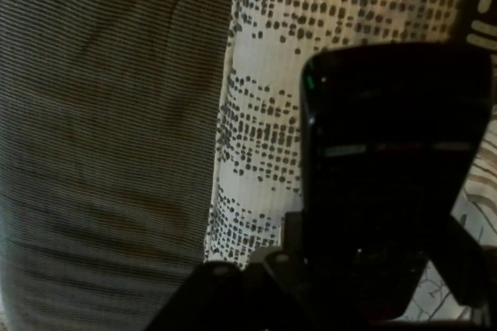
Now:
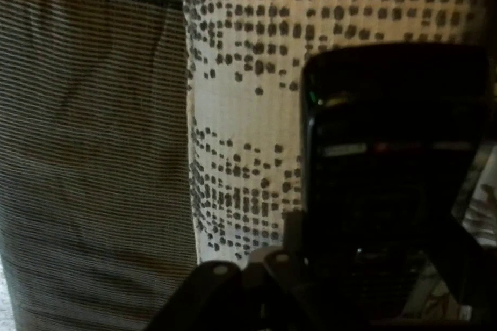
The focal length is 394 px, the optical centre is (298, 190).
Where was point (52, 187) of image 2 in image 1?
[61, 125]
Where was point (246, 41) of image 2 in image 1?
[293, 13]
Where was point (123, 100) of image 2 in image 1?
[140, 50]
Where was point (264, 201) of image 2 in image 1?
[289, 135]
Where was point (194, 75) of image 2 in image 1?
[237, 34]
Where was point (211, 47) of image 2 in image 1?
[262, 15]
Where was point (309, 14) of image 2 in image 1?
[343, 0]
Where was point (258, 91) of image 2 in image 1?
[296, 51]
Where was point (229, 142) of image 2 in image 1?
[266, 88]
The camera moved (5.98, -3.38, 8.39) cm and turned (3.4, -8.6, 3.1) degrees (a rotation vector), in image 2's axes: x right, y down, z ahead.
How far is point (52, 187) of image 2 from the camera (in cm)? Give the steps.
In image 1: (61, 125)
Lens distortion: small
Without the rotation = (61, 125) rotated by (-3.4, 8.6, -3.1) degrees = (134, 163)
Shift in x = 134 - 52 = 82 px
Pixels from centre = 134 - 298 = -164 px
Depth = (focal length × move right - pixels from centre × move ahead) / shift = (394 × 5.98 - (-164) × 8.39) / 82 = (2356.12 - (-1375.96)) / 82 = 3732.08 / 82 = 45.5 cm
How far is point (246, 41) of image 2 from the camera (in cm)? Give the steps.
In image 1: (293, 13)
Lens distortion: small
Without the rotation = (293, 13) rotated by (-3.4, 8.6, -3.1) degrees = (343, 38)
Shift in x = 343 - 246 = 97 px
Pixels from centre = 343 - 298 = 45 px
Depth = (focal length × move right - pixels from centre × move ahead) / shift = (394 × 5.98 - 45 × 8.39) / 97 = (2356.12 - 377.55) / 97 = 1978.57 / 97 = 20.4 cm
